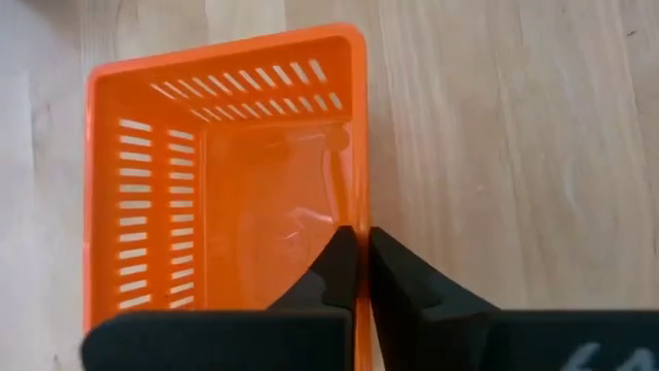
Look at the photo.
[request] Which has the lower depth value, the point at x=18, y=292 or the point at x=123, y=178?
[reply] point at x=123, y=178
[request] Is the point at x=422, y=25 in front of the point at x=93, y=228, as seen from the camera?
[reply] No.
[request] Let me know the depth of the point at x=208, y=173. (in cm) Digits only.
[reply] 18
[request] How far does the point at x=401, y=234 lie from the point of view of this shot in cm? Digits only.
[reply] 16
